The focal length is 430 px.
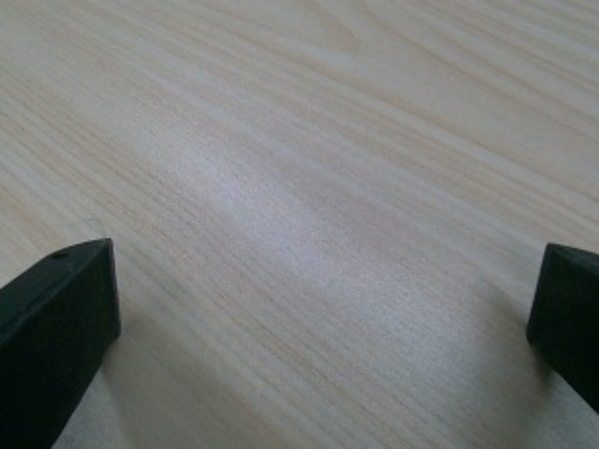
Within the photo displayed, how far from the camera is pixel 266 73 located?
0.434 feet

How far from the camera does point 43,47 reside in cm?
13.4

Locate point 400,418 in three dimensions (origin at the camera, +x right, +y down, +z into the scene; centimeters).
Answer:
(2.1, 4.1, 9.0)

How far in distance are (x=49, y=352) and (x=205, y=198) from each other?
0.196 feet

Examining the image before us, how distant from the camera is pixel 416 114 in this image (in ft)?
0.415

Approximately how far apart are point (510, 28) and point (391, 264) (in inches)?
3.86

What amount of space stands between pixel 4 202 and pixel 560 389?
0.466 feet

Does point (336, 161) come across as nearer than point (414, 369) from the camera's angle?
No

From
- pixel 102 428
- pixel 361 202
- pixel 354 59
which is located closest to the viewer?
pixel 102 428

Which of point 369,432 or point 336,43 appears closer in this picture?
point 369,432

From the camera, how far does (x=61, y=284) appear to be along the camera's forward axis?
63 millimetres

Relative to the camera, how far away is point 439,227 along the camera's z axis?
11.0 centimetres

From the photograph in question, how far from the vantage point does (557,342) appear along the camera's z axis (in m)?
0.080

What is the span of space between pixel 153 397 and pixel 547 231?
0.339 feet

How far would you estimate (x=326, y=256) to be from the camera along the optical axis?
0.346ft

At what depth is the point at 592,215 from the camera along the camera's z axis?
113 mm

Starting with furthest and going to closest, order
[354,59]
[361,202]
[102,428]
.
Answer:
[354,59], [361,202], [102,428]

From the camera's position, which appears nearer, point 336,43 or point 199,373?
point 199,373

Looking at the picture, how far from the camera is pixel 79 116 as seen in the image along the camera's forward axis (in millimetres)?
122

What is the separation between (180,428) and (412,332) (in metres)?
0.055

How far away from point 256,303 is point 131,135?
0.062 meters

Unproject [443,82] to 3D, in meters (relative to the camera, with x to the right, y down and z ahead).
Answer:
(0.045, -0.044, 0.133)

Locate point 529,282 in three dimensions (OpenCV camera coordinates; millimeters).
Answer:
(55, 14, 105)
